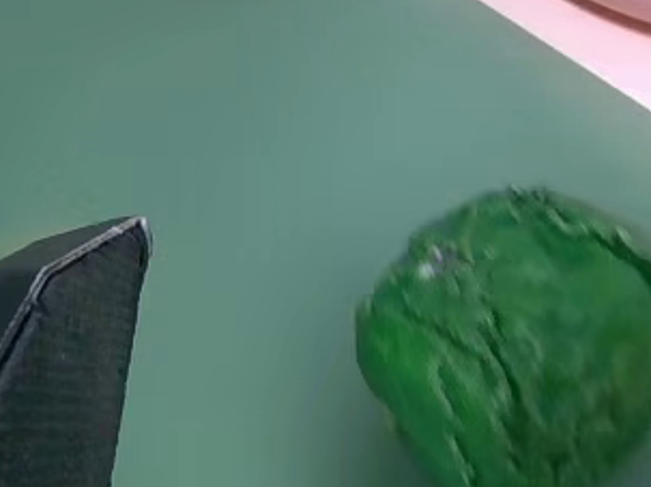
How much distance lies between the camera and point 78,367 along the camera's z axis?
79 millimetres

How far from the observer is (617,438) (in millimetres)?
146

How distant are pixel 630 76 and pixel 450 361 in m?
0.14

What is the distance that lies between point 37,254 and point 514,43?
0.634ft

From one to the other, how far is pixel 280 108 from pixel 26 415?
175mm

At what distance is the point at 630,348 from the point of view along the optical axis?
0.15m

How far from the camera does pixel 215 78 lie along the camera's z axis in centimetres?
24.5

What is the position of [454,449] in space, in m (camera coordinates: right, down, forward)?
(0.021, 0.034, 0.140)

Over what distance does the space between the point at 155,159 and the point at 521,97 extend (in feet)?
0.33

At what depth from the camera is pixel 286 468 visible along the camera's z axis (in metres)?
0.17

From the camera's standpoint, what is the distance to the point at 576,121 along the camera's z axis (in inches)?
8.87

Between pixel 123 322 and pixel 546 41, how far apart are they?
0.19 meters

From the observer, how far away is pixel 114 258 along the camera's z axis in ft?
0.30

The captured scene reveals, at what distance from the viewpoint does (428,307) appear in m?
0.14

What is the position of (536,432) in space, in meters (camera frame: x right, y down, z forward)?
(0.034, 0.031, 0.139)

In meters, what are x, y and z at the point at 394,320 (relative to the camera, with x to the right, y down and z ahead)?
(0.012, 0.013, 0.147)

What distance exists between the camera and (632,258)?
0.487 feet
